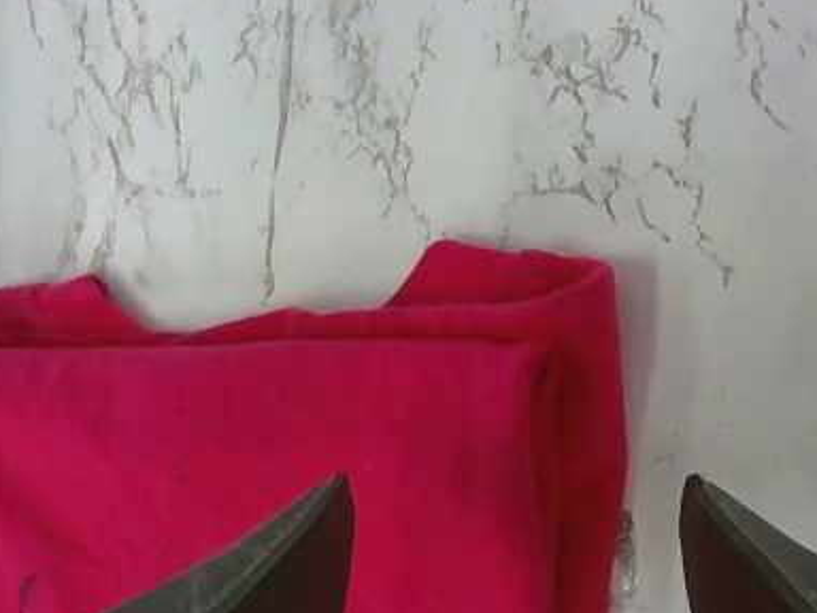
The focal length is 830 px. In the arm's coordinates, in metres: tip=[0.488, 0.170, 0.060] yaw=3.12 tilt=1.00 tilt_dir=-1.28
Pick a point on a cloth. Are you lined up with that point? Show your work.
Cloth: pixel (54, 454)
Spot straight below the gripper: (586, 492)
Offset right in the picture ≈ -0.154 m
Offset up in the picture ≈ 0.009 m
Picture right, in the arm's axes = (cos(yaw), sin(yaw)) = (cos(3.12), sin(3.12)) = (-1.000, 0.022)
Picture up, in the arm's axes = (-sin(yaw), cos(yaw)) = (-0.022, -1.000)
Move = offset right * picture right + offset up * picture up = -0.154 * (-1.000, 0.022) + 0.009 * (-0.022, -1.000) = (0.154, -0.012) m
Goal = tip + move = (0.488, 0.170) + (0.154, -0.012) = (0.642, 0.158) m
Distance to move = sqrt(0.154^2 + (-0.012)^2) = 0.154 m
Lined up (within 0.02 m)? 0.154 >= 0.02, so no
